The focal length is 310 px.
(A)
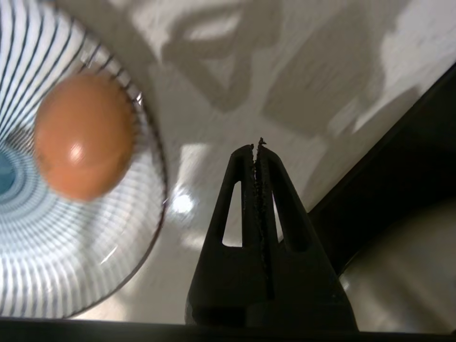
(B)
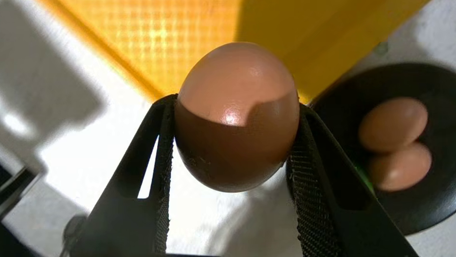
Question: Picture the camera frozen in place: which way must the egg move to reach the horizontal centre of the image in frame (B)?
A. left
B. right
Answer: A.

